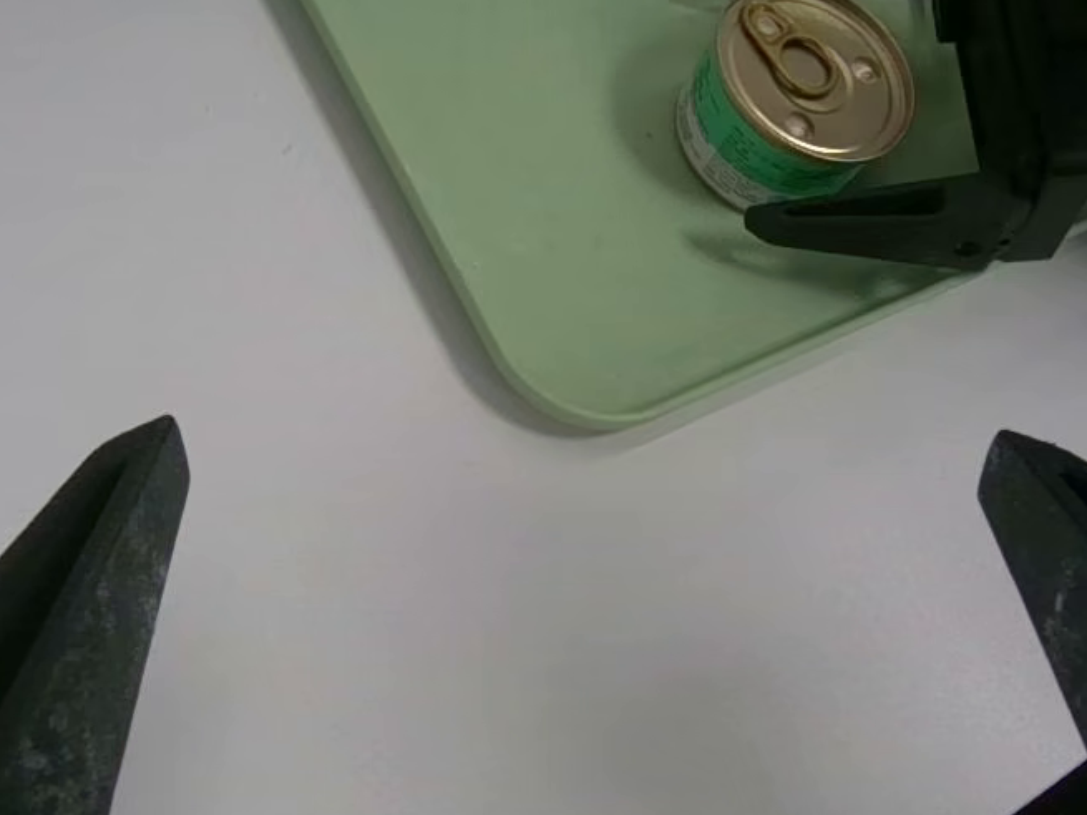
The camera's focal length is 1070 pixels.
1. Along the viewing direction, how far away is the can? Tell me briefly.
Close to 0.308 meters.
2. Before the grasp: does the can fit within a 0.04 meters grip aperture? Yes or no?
no
